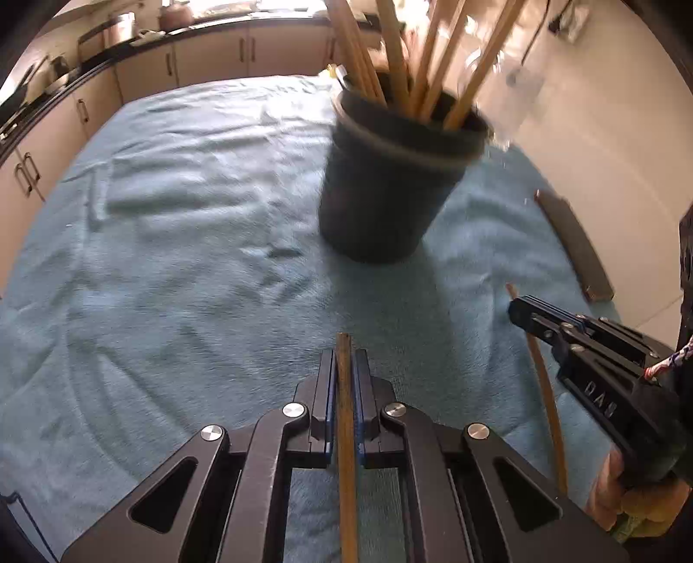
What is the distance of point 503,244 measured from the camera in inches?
8.22

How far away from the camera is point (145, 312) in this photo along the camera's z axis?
0.128m

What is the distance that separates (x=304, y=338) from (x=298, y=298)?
24mm

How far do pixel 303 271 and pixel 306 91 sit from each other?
12.10 inches

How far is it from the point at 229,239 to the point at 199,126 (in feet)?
0.617

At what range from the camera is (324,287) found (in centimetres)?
15.8

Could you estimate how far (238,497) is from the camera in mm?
44

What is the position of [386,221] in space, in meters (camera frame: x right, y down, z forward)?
(0.022, -0.035, 0.137)

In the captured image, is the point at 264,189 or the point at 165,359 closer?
the point at 165,359

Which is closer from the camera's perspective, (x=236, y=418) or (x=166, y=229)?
(x=236, y=418)

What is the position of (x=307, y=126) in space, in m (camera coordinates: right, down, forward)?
(-0.040, -0.174, 0.247)

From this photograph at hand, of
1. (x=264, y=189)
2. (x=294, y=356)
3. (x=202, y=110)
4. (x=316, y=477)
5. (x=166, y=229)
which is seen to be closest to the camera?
(x=316, y=477)

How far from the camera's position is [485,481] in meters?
0.046

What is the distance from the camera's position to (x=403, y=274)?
173 millimetres

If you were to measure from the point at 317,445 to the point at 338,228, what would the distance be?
0.400 ft

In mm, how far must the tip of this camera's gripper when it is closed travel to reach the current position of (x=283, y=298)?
50

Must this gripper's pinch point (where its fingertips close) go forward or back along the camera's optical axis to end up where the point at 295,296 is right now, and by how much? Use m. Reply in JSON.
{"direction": "forward", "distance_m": 0.022}

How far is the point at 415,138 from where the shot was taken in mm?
91

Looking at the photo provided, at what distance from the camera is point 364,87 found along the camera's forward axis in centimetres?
10.4

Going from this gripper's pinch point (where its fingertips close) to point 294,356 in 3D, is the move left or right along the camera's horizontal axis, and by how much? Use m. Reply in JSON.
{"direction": "left", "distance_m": 0.026}

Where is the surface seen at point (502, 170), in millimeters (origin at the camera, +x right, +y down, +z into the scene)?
(209, -157, 285)

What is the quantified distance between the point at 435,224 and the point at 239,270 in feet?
0.495

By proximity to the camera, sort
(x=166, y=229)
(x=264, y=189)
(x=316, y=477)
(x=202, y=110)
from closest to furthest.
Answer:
(x=316, y=477)
(x=166, y=229)
(x=264, y=189)
(x=202, y=110)

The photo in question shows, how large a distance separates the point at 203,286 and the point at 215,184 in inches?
3.71

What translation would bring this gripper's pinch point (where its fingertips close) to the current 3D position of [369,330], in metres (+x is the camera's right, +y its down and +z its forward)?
(0.014, -0.011, 0.019)

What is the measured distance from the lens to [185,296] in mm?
139
